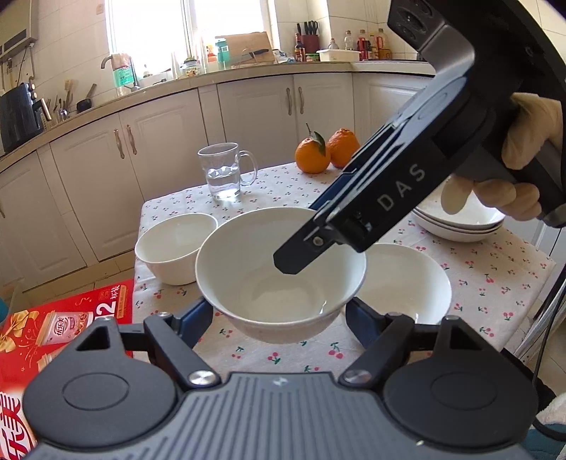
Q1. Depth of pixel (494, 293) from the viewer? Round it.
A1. 23 centimetres

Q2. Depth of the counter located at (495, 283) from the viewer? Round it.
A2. 25 centimetres

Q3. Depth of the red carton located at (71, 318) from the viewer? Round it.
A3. 30 centimetres

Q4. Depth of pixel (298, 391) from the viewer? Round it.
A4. 5 centimetres

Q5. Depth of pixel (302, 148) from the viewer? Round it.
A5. 54 centimetres

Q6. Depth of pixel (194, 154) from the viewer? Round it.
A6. 114 centimetres

